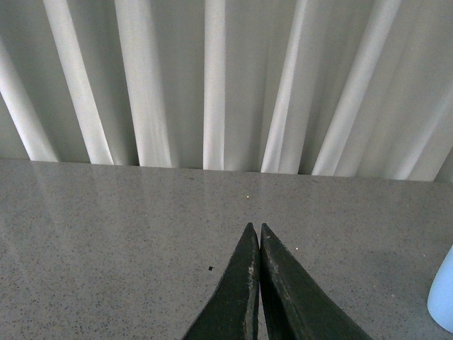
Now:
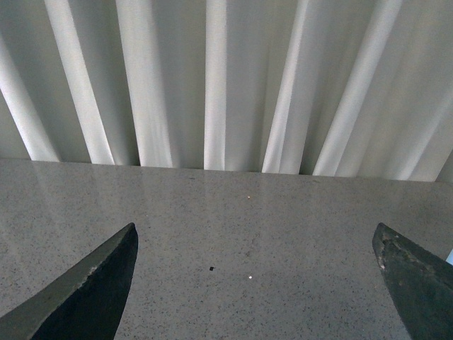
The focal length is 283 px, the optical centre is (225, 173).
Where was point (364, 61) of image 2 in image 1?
[363, 60]
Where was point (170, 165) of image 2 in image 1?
[170, 165]
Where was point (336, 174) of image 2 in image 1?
[335, 174]
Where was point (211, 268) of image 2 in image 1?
[210, 268]
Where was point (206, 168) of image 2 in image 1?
[205, 168]
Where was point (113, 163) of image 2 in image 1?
[112, 163]
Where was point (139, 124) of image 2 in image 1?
[138, 124]
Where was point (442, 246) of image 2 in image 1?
[441, 246]
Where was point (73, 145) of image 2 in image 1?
[73, 145]
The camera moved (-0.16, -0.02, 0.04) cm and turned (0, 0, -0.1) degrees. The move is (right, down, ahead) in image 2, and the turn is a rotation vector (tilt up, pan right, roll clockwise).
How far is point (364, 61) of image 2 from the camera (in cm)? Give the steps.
Same point in image 1: (363, 60)
Lens distortion: small
With the camera's turn undone = (363, 60) rotated by (0, 0, 0.1) degrees = (363, 60)
Parallax in x = 363 − 364 = -1 px, too small to triangulate
Depth ≈ 48.0 cm
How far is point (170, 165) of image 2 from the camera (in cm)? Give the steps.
Same point in image 1: (170, 165)
Lens distortion: small
With the camera's turn undone = (170, 165) rotated by (0, 0, 0.1) degrees = (170, 165)
Parallax in x = 170 − 170 = 0 px, too small to triangulate
Depth ≈ 65.3 cm
